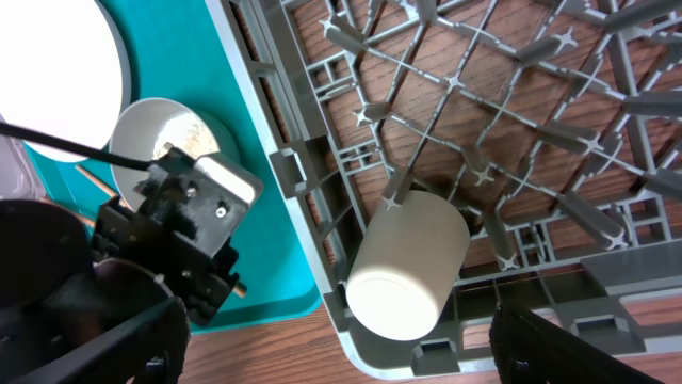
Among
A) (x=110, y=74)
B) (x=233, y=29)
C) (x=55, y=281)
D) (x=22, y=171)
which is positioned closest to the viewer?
(x=55, y=281)

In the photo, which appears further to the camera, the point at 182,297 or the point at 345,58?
the point at 345,58

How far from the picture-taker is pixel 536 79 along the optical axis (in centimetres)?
24.4

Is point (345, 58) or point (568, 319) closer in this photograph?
point (568, 319)

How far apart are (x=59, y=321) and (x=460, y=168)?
0.260m

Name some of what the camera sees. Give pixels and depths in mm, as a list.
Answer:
- rice bowl [160,122]: 335 mm

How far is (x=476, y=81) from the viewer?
25.6 cm

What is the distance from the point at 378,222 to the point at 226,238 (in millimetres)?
100

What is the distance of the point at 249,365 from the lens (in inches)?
15.74

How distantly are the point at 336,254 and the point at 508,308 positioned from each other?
158 mm

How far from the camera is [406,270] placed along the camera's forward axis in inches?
7.61

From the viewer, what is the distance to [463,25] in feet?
0.784

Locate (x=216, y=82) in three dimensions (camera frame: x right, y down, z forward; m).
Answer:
(-0.111, -0.099, 0.315)

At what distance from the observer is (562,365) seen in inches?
2.61

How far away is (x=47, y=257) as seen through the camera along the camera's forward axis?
0.446ft

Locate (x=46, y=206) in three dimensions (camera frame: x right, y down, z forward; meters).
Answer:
(-0.122, 0.007, 0.143)

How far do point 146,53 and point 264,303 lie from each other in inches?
10.77

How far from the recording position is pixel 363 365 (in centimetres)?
22.7
